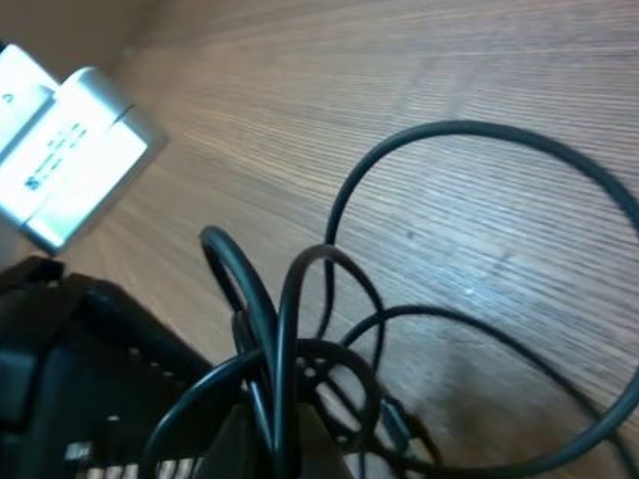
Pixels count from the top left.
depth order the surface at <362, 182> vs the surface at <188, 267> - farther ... the surface at <188, 267>
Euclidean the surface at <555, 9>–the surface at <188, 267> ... 0.269 m
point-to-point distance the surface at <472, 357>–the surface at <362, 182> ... 0.117 m
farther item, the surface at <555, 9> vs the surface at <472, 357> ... the surface at <555, 9>
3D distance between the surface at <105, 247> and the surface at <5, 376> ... 0.394 m
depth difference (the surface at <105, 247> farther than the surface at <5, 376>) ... 0.368 m
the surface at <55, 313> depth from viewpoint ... 0.127 m
